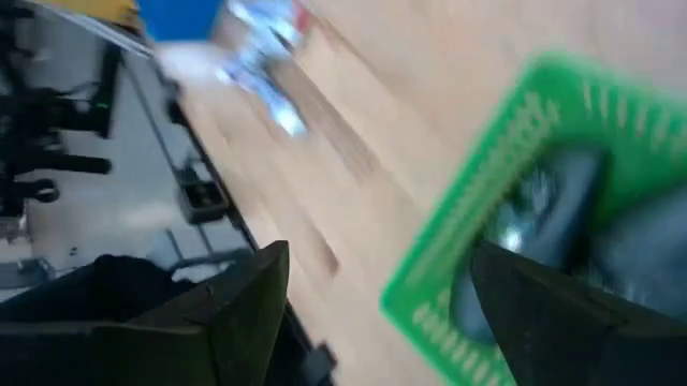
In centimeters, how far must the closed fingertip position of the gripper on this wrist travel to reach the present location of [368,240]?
18.1

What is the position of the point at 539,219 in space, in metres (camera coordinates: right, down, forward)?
(0.091, 0.011, 0.163)

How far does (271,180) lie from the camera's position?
38.4 cm

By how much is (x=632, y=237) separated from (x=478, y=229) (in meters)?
0.074

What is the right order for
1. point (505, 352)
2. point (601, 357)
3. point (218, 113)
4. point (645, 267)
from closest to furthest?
1. point (601, 357)
2. point (505, 352)
3. point (645, 267)
4. point (218, 113)

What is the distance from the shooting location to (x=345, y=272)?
31.1 cm

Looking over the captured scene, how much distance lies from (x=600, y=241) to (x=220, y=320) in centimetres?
15.5

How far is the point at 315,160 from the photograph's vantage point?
0.329 metres

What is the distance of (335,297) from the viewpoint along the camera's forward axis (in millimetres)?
322

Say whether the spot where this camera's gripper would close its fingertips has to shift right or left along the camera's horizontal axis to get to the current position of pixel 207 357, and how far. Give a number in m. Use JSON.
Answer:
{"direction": "left", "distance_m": 0.034}

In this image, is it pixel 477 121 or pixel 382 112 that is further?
pixel 382 112

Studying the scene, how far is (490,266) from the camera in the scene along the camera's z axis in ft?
0.309

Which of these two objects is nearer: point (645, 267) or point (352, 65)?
point (645, 267)

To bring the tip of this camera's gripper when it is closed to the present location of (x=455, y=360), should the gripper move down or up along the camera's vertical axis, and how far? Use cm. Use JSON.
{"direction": "down", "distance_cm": 7.1}

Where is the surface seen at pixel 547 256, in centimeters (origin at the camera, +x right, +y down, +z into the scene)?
(9.2, 2.8, 15.8)

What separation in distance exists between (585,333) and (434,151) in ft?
0.613

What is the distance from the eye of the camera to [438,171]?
23.8 centimetres

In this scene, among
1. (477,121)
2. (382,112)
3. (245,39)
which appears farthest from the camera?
(245,39)

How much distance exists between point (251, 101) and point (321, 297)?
23.3 centimetres

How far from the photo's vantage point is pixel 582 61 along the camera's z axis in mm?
176

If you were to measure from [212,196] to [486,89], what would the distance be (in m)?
0.355

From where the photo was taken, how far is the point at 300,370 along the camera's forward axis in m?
0.353

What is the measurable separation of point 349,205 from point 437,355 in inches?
5.73

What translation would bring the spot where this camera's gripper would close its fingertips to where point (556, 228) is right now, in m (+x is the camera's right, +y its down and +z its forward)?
(0.086, -0.003, 0.049)

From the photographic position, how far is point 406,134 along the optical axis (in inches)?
10.01

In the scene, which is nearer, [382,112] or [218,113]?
[382,112]

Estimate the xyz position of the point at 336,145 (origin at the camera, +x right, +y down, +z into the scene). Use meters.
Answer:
(-0.008, -0.045, 0.307)
